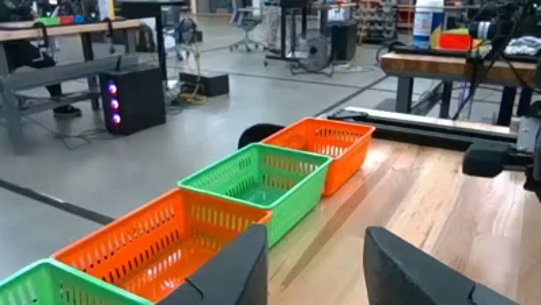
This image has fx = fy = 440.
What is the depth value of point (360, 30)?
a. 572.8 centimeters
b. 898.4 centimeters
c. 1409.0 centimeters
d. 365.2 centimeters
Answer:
a
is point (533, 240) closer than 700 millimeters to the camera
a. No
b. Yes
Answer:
b
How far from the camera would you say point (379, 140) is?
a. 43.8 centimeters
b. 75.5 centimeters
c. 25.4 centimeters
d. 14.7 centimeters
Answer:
b
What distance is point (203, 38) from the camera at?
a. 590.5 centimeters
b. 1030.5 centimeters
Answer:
a
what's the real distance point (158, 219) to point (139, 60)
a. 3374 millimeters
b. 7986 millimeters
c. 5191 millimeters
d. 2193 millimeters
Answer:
a
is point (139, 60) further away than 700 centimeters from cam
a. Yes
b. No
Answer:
b
